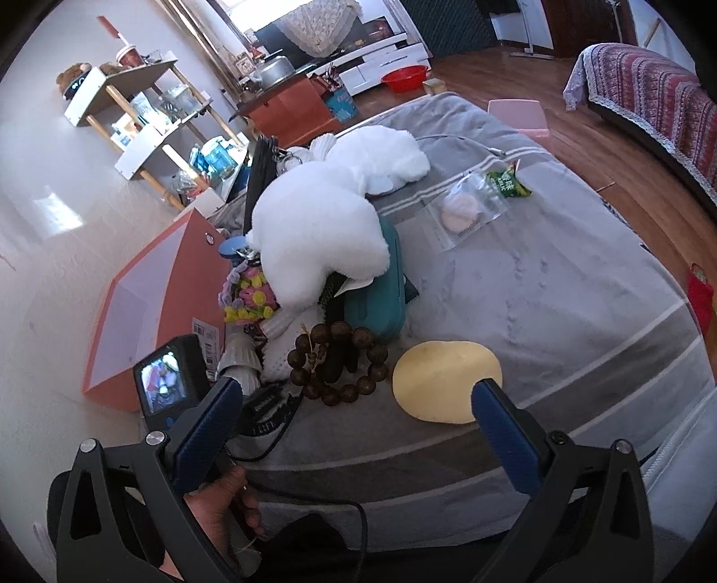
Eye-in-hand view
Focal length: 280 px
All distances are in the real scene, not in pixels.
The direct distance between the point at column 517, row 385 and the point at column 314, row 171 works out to 30.3 cm.
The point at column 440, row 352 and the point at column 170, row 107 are 110.3 cm apart.
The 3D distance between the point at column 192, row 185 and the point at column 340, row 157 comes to 69.1 cm.
